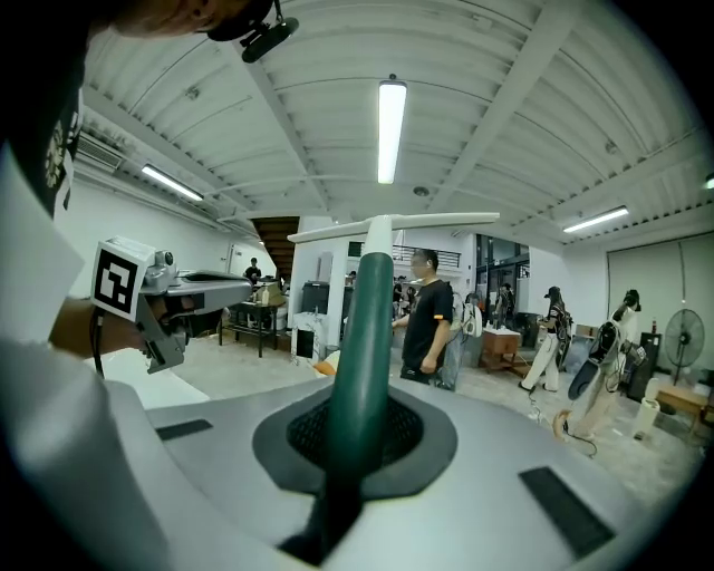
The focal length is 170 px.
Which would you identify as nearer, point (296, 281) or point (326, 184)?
point (326, 184)

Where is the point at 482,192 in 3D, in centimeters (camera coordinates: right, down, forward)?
(181.0, -138.0, 193.3)

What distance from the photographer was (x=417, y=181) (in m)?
1.97

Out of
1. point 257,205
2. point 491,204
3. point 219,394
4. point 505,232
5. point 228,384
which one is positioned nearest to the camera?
point 219,394

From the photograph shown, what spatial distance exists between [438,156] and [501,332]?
293.1 centimetres

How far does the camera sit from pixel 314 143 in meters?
1.53

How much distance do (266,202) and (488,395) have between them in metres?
4.94

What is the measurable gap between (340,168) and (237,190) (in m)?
2.03

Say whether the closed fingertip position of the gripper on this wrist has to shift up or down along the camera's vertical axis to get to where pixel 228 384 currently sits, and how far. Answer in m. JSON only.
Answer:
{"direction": "down", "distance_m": 1.087}

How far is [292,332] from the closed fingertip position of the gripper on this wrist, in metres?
2.53

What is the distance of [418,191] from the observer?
1741mm

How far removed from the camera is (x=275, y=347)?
2.79 metres

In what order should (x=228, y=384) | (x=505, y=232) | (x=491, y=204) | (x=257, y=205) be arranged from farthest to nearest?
(x=257, y=205) → (x=505, y=232) → (x=491, y=204) → (x=228, y=384)

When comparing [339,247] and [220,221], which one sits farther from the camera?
[220,221]

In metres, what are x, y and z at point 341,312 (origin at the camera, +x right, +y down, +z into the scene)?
(-0.287, 0.457, 2.918)

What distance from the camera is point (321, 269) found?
4.17 metres

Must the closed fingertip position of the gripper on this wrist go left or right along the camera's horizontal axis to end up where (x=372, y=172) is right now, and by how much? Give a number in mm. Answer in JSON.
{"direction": "right", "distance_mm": 191}

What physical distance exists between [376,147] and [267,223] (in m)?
3.04

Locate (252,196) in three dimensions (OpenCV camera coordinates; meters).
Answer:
(-2.011, -1.718, 2.673)

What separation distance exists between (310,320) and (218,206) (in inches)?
133.27

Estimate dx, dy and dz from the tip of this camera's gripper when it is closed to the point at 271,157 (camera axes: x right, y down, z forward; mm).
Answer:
(-1121, -1737, 1623)

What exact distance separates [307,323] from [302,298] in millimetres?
897

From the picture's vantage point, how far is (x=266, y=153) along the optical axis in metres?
1.64

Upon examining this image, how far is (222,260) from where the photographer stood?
13.079ft

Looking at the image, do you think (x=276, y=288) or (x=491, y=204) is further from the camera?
(x=276, y=288)

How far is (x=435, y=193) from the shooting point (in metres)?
2.23

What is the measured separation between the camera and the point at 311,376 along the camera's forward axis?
208.2 centimetres
